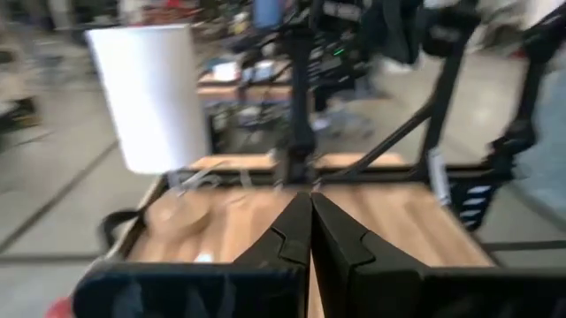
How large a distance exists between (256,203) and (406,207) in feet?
1.272

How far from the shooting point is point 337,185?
82.7 centimetres

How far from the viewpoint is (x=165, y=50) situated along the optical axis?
45.8cm

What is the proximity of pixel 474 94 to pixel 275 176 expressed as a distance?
4.544 metres

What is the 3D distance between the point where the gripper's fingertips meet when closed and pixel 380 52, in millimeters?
269

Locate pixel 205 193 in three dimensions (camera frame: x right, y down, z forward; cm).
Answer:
(-21.4, 8.7, 77.2)

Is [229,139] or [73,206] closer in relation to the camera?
[73,206]

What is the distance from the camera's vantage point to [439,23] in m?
0.363

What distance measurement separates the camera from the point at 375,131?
3.085 metres

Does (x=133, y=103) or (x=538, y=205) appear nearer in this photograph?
(x=133, y=103)

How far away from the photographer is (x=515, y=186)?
2308 millimetres

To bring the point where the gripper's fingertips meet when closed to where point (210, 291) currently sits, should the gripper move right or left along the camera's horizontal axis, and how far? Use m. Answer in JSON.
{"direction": "left", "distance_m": 0.019}

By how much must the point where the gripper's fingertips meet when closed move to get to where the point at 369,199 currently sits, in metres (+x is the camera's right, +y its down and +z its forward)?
(0.215, 0.081, 0.657)

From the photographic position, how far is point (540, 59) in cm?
67.1

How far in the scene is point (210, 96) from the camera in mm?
1747

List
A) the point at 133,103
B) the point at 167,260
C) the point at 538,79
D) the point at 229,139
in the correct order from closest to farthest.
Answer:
the point at 133,103
the point at 167,260
the point at 538,79
the point at 229,139

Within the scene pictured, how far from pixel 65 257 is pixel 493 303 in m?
2.162

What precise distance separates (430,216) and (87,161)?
9.862ft

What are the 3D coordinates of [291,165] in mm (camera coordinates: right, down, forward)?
(18, 11, 798)

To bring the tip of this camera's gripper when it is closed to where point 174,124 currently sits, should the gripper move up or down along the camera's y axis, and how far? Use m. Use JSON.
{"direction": "up", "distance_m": 0.087}

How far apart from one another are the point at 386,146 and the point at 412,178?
0.465 feet

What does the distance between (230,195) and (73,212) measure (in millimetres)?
1892

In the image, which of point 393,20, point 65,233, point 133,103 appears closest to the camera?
point 393,20

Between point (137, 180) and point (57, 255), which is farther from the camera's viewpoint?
point (137, 180)

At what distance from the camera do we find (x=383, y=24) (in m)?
0.309

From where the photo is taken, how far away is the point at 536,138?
754 millimetres

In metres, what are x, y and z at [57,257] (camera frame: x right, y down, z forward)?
(-1.340, 0.564, 1.665)
